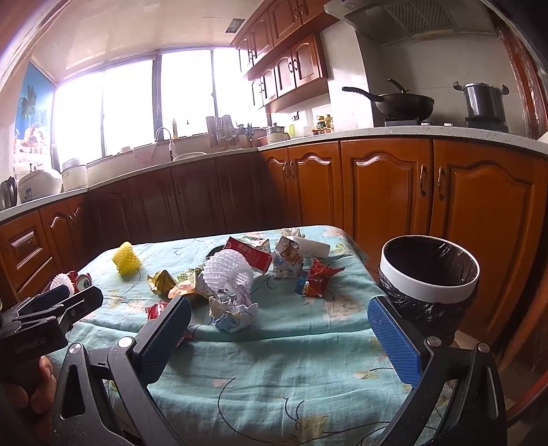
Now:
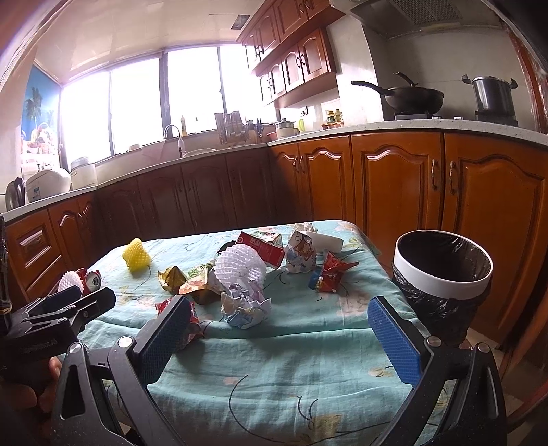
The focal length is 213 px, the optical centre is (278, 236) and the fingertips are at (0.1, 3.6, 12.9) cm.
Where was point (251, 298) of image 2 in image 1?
[238, 303]
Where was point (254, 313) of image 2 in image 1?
[241, 317]
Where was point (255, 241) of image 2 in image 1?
[243, 246]
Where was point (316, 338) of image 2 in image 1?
[303, 341]
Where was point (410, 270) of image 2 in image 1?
[396, 275]
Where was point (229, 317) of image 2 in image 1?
[217, 320]
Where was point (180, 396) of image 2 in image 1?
[171, 398]
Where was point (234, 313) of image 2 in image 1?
[221, 316]
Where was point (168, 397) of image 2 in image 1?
[159, 399]
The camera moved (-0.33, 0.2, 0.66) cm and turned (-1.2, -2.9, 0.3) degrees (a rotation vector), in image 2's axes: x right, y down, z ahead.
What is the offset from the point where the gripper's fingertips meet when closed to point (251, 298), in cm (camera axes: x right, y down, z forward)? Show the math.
In image 1: (238, 303)
Lens distortion: small
With the camera's turn undone = (238, 303) rotated by (1.2, 2.9, -0.3) degrees = (250, 298)
Shift in x = 250 - 251 = -1 px, too small to triangulate
Depth ≈ 25.3 cm
Right of the camera ≈ -3.3 cm
Down from the camera ≈ 7.7 cm
Offset = (right, down, depth) - fingertips = (-3.3, 7.7, 25.3) - (0.1, 3.6, 12.9) = (-3.4, 4.1, 12.4) cm
Between the fingers? no
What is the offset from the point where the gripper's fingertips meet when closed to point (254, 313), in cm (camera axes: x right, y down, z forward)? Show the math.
In image 1: (241, 317)
Lens distortion: small
With the camera's turn undone = (241, 317) rotated by (1.2, 2.9, -0.3) degrees = (253, 312)
Shift in x = 253 - 254 = -1 px, too small to triangulate
Depth ≈ 23.4 cm
Right of the camera ≈ -2.8 cm
Down from the camera ≈ 8.9 cm
Offset = (right, down, depth) - fingertips = (-2.8, 8.9, 23.4) - (0.1, 3.6, 12.9) = (-2.9, 5.3, 10.5) cm
Between the fingers? no
